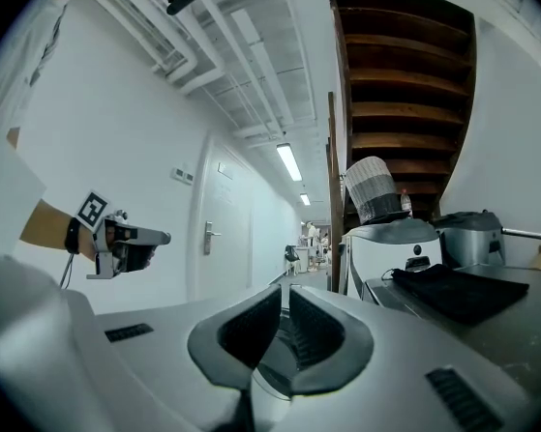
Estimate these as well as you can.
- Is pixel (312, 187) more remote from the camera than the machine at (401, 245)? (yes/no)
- yes
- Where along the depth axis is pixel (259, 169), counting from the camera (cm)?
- Roughly 259.4 centimeters from the viewpoint.
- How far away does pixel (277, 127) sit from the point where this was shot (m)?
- Depth: 1.569 meters.
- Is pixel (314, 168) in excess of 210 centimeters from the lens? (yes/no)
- yes
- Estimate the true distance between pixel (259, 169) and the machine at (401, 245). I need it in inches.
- The distance is about 95.6 inches.
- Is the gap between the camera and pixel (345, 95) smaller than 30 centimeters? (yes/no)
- no
